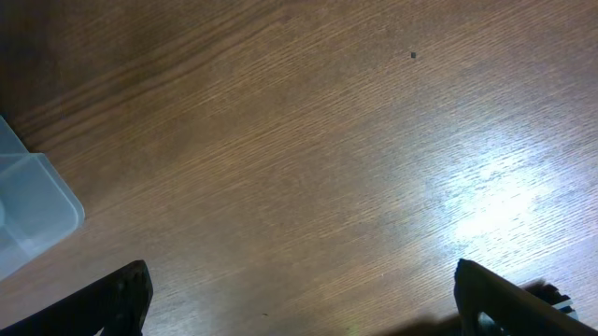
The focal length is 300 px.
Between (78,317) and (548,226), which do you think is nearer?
(78,317)

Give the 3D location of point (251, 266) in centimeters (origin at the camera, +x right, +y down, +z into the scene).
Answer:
(-4.2, 9.4, 28.7)

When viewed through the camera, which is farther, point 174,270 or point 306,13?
point 174,270

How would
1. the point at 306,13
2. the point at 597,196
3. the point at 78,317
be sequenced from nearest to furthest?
1. the point at 78,317
2. the point at 306,13
3. the point at 597,196

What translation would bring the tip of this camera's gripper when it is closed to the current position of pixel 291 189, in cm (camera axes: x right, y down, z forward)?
(-0.4, -1.4, 17.6)

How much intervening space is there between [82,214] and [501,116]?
383mm

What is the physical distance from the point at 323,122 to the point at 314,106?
1.6 cm

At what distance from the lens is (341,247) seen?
28.1cm

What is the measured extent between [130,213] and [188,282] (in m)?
0.085

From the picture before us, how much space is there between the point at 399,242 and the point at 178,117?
0.743 feet

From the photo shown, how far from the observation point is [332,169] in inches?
10.49

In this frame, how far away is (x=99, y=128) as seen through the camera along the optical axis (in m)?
0.264

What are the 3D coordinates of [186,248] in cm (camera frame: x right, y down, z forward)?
(-10.3, 7.7, 28.5)

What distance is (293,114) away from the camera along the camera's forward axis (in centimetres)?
25.8

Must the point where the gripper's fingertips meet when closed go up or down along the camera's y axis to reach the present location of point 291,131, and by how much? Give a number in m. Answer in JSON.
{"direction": "up", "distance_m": 0.066}

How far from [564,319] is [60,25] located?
0.346 m

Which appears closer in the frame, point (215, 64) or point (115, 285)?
point (115, 285)

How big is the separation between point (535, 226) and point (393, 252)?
0.425 ft

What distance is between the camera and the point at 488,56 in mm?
245

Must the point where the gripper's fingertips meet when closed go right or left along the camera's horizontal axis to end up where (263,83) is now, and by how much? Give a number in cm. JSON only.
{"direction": "left", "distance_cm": 2.8}

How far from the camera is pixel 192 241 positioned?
28.3 cm

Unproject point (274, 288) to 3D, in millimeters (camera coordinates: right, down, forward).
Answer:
(-21, 117, 291)

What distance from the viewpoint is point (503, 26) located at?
24.0 cm

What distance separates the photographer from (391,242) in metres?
0.279

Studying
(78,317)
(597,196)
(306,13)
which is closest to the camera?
(78,317)

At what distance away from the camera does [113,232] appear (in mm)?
283

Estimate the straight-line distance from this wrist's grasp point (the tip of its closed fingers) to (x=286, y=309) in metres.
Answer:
0.226
